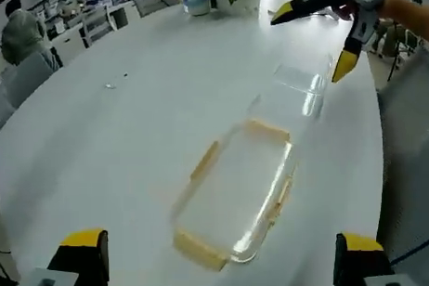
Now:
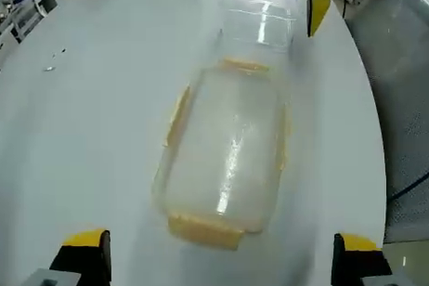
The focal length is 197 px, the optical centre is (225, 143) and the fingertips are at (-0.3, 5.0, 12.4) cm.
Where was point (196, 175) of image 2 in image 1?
[205, 207]
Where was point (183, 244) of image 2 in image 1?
[178, 255]
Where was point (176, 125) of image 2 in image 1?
[202, 168]
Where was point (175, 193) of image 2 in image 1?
[185, 216]
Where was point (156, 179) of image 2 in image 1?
[175, 204]
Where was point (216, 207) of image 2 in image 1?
[212, 233]
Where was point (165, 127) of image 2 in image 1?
[193, 167]
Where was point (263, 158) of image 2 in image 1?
[261, 207]
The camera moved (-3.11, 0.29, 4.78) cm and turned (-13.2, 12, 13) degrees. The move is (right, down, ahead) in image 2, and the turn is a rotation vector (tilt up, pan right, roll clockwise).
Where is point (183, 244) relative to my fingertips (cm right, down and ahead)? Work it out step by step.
Match in image 1: (178, 255)
Lens distortion: too large to triangulate
Estimated depth ~ 15.5 cm
Right of the camera ~ -3.7 cm
Down from the camera ~ 9.0 cm
From the fingertips = (right, down, depth) - fingertips = (-3.7, 9.0, 15.5) - (-0.3, 5.0, 12.4) = (-3.4, 4.0, 3.1) cm
Between the fingers? no
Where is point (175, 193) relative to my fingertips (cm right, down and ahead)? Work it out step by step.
Match in image 1: (185, 216)
Lens distortion: too large to triangulate
Estimated depth ~ 17.5 cm
Right of the camera ~ -4.7 cm
Down from the camera ~ 4.7 cm
From the fingertips = (right, down, depth) - fingertips = (-4.7, 4.7, 17.5) - (-0.3, 5.0, 12.4) = (-4.4, -0.3, 5.1) cm
Between the fingers? no
